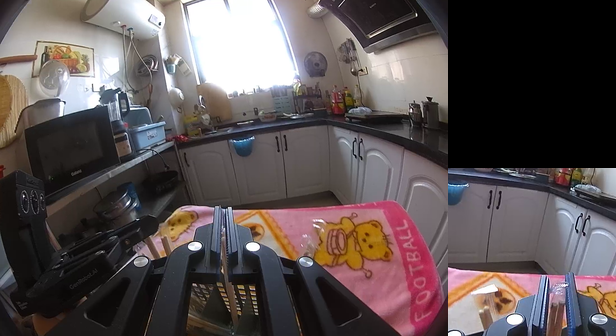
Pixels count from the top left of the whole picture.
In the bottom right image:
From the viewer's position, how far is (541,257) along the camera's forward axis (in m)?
1.594

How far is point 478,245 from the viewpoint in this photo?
140.2cm

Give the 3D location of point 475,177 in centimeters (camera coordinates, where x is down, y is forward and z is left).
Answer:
(-46.2, 116.1, 37.0)

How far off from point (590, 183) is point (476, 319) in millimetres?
1619

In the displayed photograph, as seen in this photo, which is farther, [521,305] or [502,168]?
[502,168]

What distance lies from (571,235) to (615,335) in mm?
1212

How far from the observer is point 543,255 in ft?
5.115

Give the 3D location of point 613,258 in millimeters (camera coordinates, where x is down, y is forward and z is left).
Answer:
(38, 948, -411)

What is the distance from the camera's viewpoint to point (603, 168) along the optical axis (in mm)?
1631

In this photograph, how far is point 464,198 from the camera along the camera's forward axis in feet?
3.913

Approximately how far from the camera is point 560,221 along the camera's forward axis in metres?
1.349

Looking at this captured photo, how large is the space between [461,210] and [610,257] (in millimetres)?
953

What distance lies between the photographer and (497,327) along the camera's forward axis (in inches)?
3.06

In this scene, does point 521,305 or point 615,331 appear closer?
point 615,331

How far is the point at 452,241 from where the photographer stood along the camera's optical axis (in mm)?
1298

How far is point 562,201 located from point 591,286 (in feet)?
2.904

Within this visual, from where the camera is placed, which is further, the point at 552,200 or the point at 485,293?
the point at 552,200
